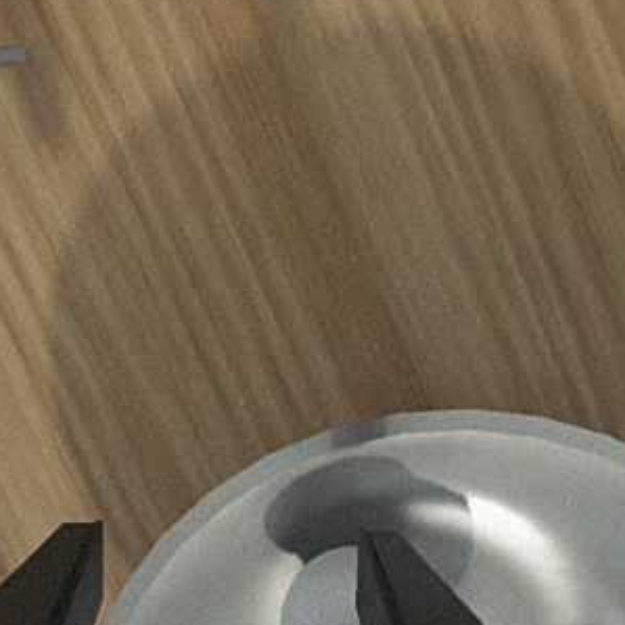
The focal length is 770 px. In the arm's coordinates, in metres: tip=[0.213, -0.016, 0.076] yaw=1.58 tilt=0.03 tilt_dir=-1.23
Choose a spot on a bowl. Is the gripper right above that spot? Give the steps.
Bowl: pixel (540, 569)
Going straight down, the gripper lands at: (232, 519)
Error right in the image ≈ 0.054 m
Error up in the image ≈ -0.014 m
Image right, in the arm's axes = (cos(yaw), sin(yaw)) = (cos(1.58), sin(1.58)) = (-0.009, 1.000)
Image up, in the arm's axes = (-sin(yaw), cos(yaw)) = (-1.000, -0.009)
Move = error right · image right + error up · image up = 0.054 · (-0.009, 1.000) + (-0.014) · (-1.000, -0.009) = (0.014, 0.054) m
Goal = tip + move = (0.213, -0.016) + (0.014, 0.054) = (0.227, 0.038) m
Distance to move = √(0.014² + 0.054²) = 0.056 m
Lined up (within 0.02 m)? 0.056 ≥ 0.02, so no
